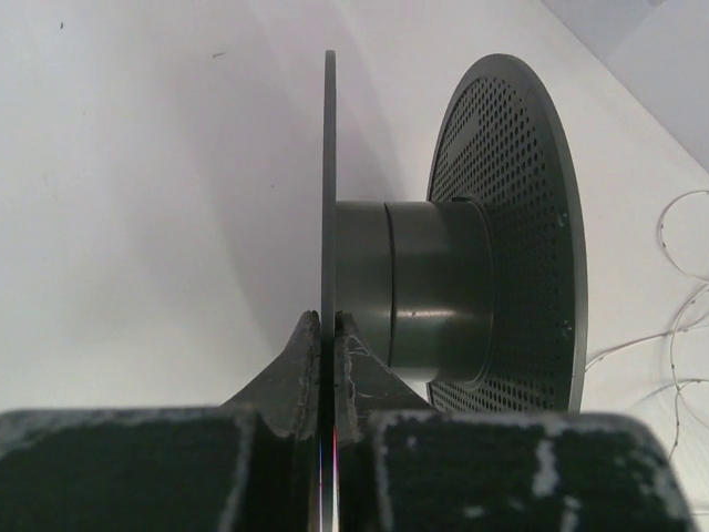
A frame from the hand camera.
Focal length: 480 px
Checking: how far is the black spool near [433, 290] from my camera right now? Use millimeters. 168 millimeters
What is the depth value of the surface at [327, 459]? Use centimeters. 8.9 centimeters
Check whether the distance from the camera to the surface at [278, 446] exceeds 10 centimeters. no
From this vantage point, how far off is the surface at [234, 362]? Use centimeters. 30.5 centimeters
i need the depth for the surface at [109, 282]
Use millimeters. 312 millimeters
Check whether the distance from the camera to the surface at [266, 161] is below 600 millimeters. yes
